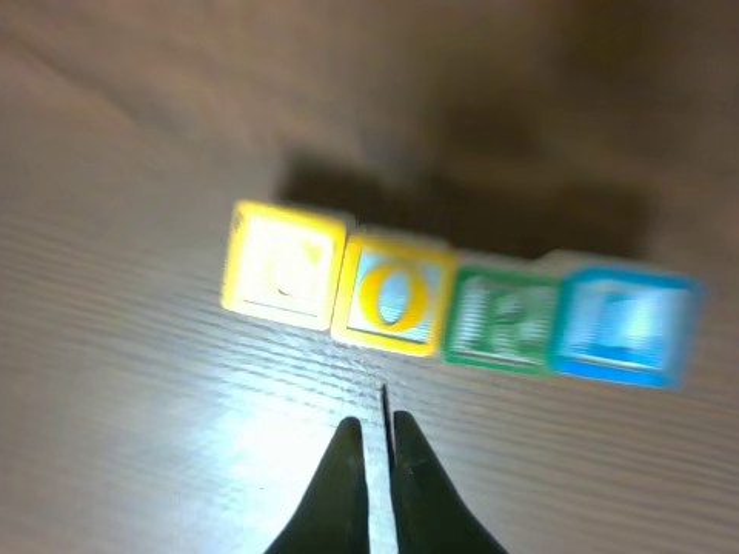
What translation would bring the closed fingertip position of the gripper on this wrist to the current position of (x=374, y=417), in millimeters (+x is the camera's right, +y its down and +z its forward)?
(4, 13, 75)

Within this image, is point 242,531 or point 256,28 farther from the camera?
point 242,531

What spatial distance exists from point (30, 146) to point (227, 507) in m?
0.142

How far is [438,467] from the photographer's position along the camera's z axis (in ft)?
0.239

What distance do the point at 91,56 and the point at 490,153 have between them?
0.430 ft

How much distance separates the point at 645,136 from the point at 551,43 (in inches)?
1.57

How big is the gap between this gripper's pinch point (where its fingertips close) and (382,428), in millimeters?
78

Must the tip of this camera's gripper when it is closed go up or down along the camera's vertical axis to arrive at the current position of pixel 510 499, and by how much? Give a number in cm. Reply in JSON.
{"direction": "down", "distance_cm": 4.2}

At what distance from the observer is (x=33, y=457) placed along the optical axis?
0.181 m

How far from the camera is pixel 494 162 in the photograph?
0.155m

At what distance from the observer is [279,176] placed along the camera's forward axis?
160mm

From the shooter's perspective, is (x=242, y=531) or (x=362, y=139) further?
(x=242, y=531)

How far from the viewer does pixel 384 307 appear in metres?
0.133

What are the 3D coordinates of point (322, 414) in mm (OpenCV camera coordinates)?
(-16, 47, 171)

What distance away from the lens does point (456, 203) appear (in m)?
0.158

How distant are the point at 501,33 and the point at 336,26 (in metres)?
0.050

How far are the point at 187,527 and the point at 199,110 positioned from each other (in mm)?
147

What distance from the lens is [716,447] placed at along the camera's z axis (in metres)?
0.164

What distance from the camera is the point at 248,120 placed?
0.519 ft

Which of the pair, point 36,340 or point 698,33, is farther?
point 36,340

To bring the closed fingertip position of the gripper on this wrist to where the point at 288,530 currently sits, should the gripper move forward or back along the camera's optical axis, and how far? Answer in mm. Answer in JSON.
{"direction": "back", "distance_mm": 36}

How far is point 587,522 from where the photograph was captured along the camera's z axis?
17.1 cm

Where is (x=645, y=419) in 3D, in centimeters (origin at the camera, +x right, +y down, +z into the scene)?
(9.1, 4.7, 16.5)

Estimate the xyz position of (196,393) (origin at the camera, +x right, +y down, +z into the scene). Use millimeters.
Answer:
(-60, 41, 173)

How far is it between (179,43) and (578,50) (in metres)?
0.123
